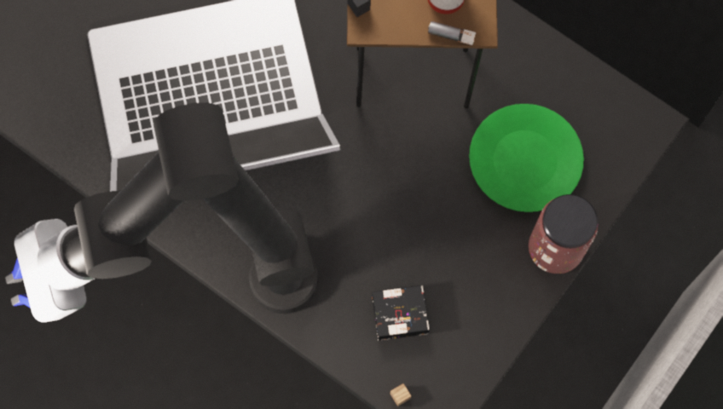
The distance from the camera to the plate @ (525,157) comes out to 2.4 m.
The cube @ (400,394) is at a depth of 2.2 m.
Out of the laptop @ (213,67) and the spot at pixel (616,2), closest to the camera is the laptop @ (213,67).
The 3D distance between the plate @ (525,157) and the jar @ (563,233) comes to 0.2 m.
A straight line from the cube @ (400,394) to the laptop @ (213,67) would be 0.6 m long.
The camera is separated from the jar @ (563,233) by 2.2 m.
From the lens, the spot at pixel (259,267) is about 2.1 m away.
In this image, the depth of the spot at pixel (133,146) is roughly 2.3 m.
